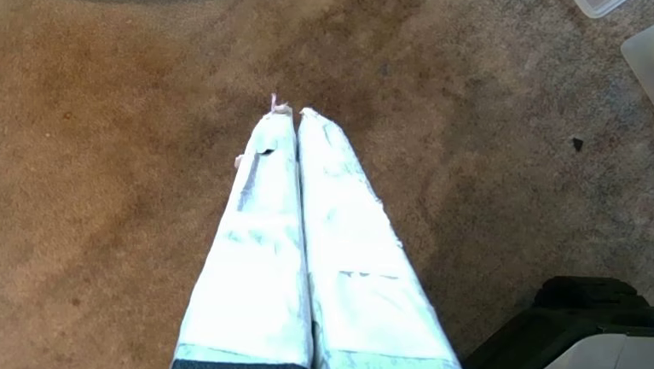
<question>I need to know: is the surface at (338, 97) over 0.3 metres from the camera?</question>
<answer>yes</answer>
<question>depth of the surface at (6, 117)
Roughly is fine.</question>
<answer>The camera is separated from the surface at (6, 117) by 0.59 metres.</answer>
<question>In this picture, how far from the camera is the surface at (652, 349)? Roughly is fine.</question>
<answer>The distance between the lens and the surface at (652, 349) is 0.41 metres.</answer>
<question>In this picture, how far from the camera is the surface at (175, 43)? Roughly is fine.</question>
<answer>The depth at the surface at (175, 43) is 0.62 metres.</answer>
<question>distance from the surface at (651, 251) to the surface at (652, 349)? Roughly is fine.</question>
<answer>The surface at (652, 349) lies at a distance from the surface at (651, 251) of about 0.32 metres.</answer>
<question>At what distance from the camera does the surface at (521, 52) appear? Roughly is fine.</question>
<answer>The surface at (521, 52) lies at roughly 0.67 metres from the camera.</answer>
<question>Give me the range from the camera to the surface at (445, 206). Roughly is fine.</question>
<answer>Looking through the camera, the surface at (445, 206) is about 0.66 metres away.</answer>
